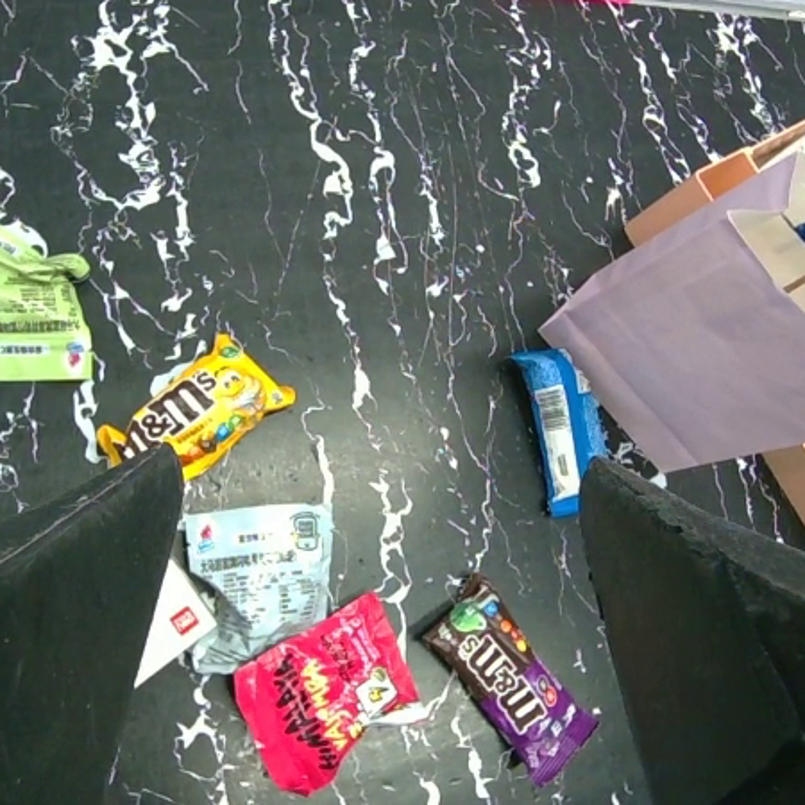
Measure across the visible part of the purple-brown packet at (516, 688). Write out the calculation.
True size ≈ 12.2 cm
Edges: (452, 607), (570, 756)
Size in pixels = √((570 - 452)² + (756 - 607)²) = 190 px
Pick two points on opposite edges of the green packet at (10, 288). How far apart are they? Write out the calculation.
True size ≈ 9.3 cm
Edges: (10, 228), (10, 380)
Size in pixels = 380 - 228 = 152 px
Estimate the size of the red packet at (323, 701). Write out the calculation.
True size ≈ 10.2 cm
Edges: (254, 741), (402, 657)
Size in pixels = √((402 - 254)² + (741 - 657)²) = 170 px
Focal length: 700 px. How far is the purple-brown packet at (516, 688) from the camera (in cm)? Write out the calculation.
Distance from the camera = focal length · true size / size in pixels = 700 · 12.2 / 190 = 44.9 cm
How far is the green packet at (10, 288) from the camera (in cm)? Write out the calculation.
Distance from the camera = focal length · true size / size in pixels = 700 · 9.3 / 152 = 42.8 cm
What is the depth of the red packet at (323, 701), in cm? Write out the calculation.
Distance from the camera = focal length · true size / size in pixels = 700 · 10.2 / 170 = 42.0 cm
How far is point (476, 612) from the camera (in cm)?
45.3
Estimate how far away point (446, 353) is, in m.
0.517
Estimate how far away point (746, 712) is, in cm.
7.9
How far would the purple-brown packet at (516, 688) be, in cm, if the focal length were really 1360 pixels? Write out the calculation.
Distance from the camera = focal length · true size / size in pixels = 1360 · 12.2 / 190 = 87.3 cm
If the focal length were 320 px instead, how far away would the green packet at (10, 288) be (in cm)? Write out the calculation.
Distance from the camera = focal length · true size / size in pixels = 320 · 9.3 / 152 = 19.6 cm
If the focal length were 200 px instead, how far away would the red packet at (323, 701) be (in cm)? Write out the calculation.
Distance from the camera = focal length · true size / size in pixels = 200 · 10.2 / 170 = 12.0 cm
